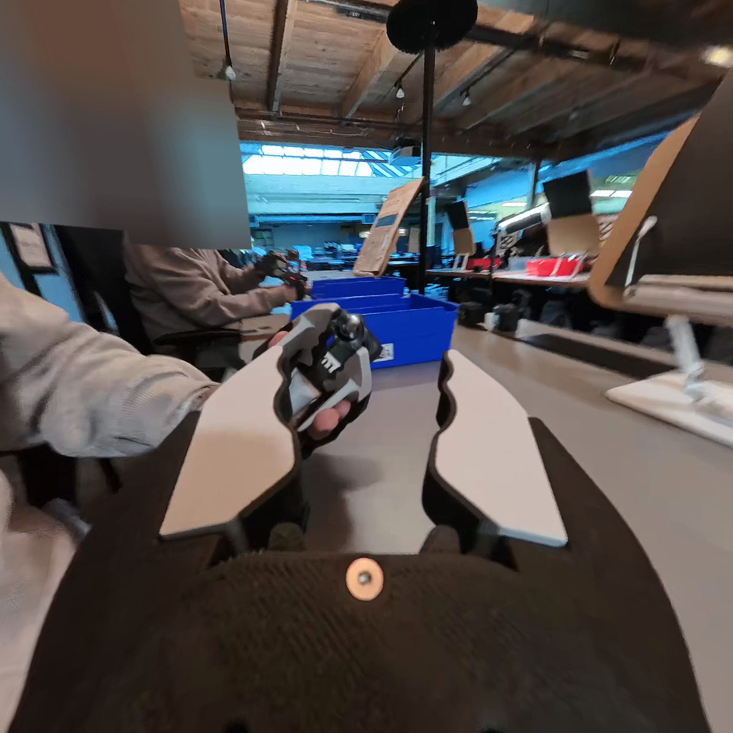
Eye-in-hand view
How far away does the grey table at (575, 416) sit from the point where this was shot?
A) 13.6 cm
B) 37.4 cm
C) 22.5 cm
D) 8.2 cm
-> B)
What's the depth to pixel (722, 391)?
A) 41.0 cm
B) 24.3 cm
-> A)
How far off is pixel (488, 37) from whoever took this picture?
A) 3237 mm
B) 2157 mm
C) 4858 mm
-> A)
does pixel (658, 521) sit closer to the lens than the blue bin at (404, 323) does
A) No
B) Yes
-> B)
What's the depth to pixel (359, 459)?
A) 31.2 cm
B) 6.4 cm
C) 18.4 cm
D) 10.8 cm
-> A)
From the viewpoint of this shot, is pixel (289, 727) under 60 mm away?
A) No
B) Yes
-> B)
